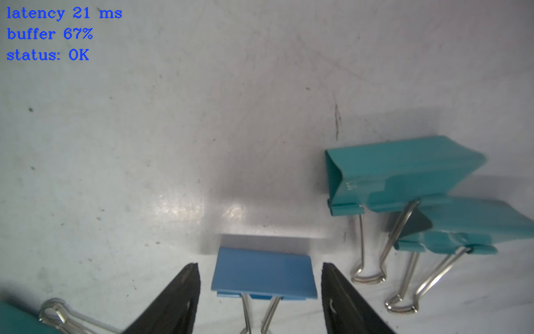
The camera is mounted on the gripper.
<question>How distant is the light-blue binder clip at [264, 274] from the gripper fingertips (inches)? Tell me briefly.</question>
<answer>Looks like 0.1 inches.</answer>
